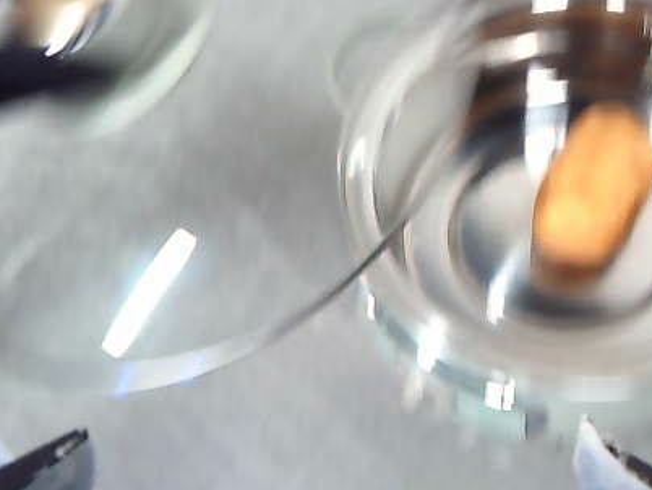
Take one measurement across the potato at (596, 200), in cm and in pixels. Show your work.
Actual span ≈ 5.5 cm
Endpoints: (545, 173), (637, 221)
Span in the image = √((637 - 545)² + (221 - 173)²) = 104 px
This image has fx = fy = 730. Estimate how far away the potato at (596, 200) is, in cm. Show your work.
Depth = focal length · actual span / span in the image = 730 · 5.5 / 104 = 38.6 cm
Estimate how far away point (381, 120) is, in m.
0.40
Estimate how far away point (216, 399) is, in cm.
49.4
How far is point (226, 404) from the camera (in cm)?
49.2
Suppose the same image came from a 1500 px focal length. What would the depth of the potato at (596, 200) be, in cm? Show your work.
Depth = focal length · actual span / span in the image = 1500 · 5.5 / 104 = 79.3 cm
